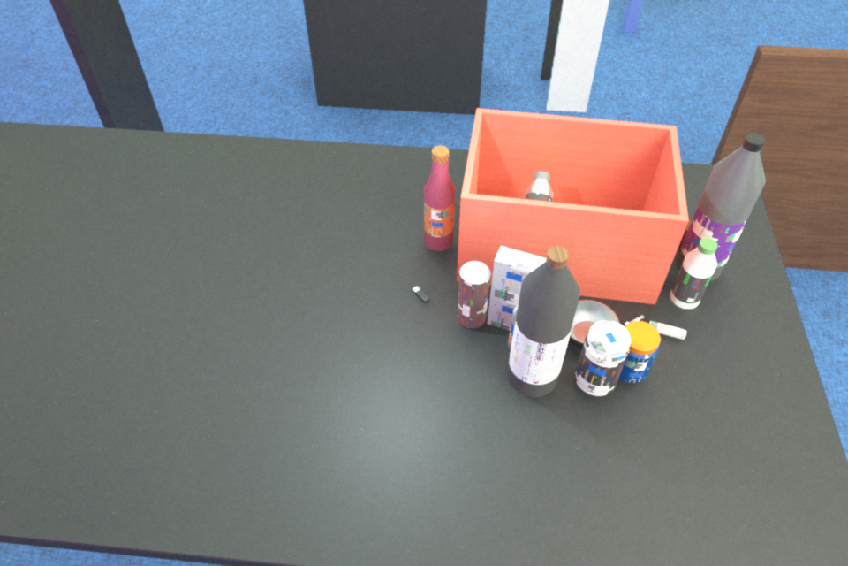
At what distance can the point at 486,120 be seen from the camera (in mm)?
1356

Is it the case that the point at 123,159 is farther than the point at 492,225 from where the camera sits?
Yes

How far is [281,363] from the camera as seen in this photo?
1.227 m

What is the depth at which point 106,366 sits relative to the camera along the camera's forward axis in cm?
122.4

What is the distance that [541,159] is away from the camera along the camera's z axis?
4.616 feet

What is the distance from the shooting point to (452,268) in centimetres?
137.4

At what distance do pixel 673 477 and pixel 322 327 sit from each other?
2.132 ft

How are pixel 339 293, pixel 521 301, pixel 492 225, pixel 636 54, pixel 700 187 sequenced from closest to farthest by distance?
pixel 521 301 → pixel 492 225 → pixel 339 293 → pixel 700 187 → pixel 636 54

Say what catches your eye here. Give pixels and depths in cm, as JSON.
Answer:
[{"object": "battery", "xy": [669, 330], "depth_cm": 125.3}]

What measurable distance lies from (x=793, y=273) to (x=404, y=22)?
1.836m

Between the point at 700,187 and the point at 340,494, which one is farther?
the point at 700,187

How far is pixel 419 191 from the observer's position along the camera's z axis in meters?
1.522

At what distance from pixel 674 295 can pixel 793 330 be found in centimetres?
21.9

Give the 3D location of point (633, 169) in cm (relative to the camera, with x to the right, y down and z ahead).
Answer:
(42.2, -22.8, 139.0)

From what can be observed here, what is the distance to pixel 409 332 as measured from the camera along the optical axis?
4.170ft

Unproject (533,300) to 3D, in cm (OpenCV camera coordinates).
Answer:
(16.0, 2.5, 101.1)

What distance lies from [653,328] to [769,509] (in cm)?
32.1

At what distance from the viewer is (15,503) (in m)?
1.061
